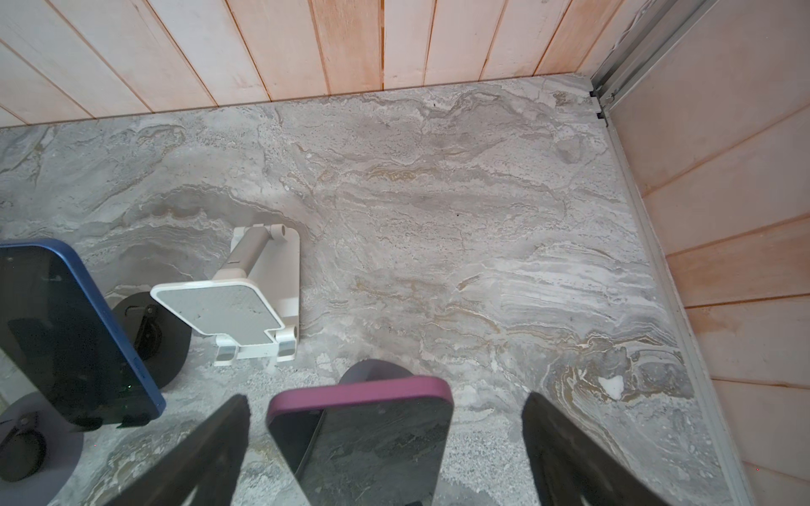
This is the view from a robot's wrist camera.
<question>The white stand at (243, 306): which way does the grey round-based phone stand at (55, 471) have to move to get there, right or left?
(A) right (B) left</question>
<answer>(A) right</answer>
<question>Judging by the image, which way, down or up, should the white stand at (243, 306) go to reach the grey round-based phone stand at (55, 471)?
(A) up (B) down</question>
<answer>(B) down</answer>
